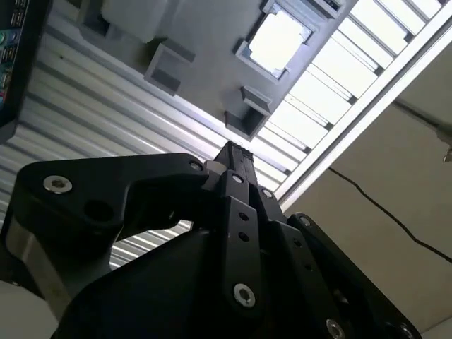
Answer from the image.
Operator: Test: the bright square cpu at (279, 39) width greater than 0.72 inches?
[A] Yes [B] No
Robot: [A]
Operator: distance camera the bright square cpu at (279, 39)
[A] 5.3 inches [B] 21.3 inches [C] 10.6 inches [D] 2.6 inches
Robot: [C]
